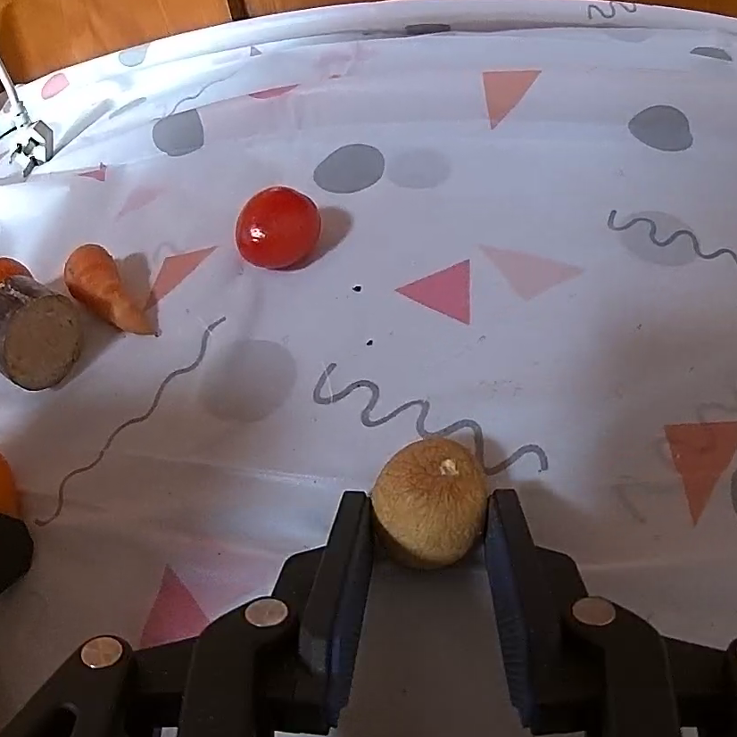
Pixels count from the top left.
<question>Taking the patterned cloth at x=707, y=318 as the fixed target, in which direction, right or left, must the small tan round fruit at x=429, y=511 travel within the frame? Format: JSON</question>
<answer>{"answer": "right"}</answer>
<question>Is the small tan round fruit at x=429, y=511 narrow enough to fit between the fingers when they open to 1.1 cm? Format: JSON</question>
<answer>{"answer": false}</answer>
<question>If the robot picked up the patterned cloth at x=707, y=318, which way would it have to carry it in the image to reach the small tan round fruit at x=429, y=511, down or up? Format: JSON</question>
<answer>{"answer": "down"}</answer>
